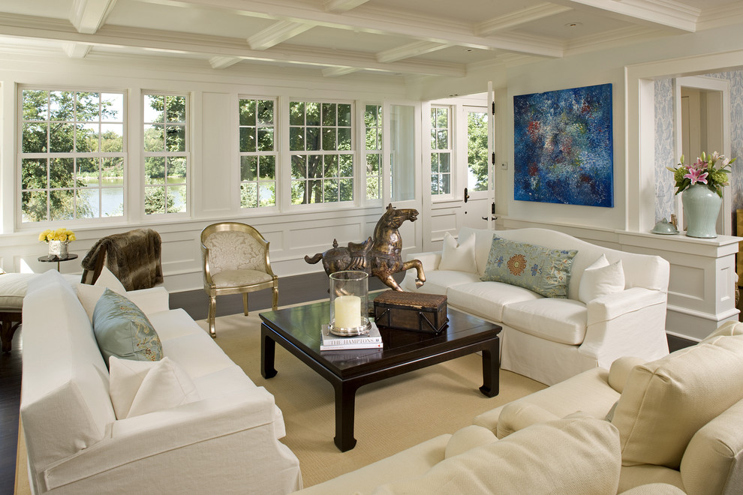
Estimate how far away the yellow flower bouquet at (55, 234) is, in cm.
510.5
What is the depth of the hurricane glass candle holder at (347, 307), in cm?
310.5
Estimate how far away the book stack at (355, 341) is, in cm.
306.8
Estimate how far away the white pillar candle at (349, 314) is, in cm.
310.0
